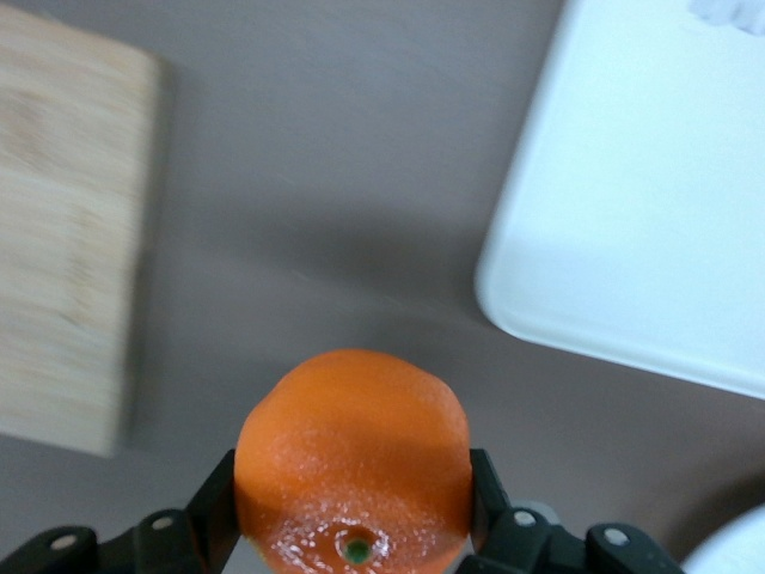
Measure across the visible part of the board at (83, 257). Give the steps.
Physical size ≈ 23.7 cm
Edge pixels: (83, 31), (83, 450)
Size in the image = 450 - 31 = 419 px
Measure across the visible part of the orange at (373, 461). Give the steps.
Physical size ≈ 7.0 cm
Edge pixels: (234, 461), (469, 461)
Size in the image = 469 - 234 = 235 px
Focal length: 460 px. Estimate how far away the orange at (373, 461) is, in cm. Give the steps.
Distance from the camera = focal length × physical size / size in the image = 460 × 7.0 / 235 = 13.7 cm
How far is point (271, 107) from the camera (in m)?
0.237
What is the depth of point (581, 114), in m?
0.236
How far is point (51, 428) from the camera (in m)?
0.282
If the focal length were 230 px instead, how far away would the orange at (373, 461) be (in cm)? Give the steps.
Distance from the camera = focal length × physical size / size in the image = 230 × 7.0 / 235 = 6.9 cm
